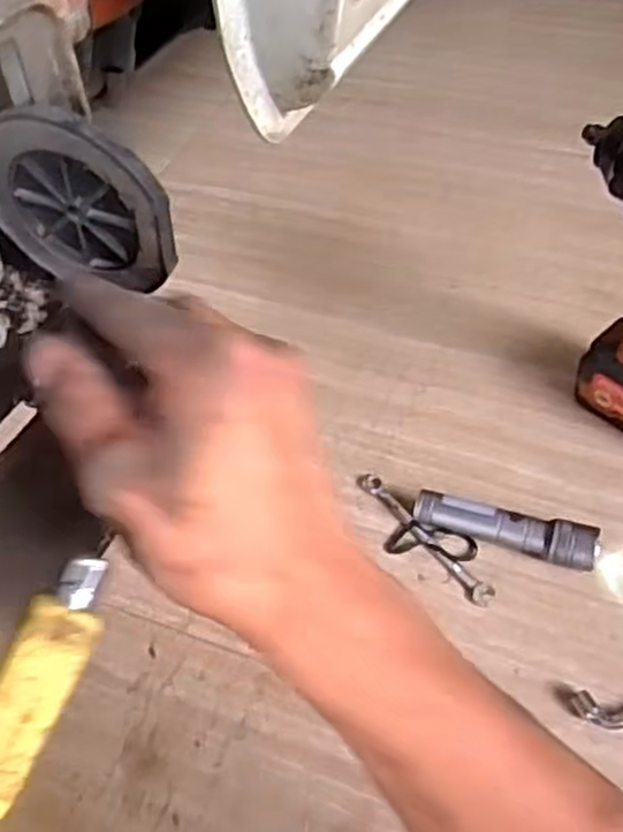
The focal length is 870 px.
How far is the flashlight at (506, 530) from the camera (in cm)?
71.4
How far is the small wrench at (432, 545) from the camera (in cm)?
74.0
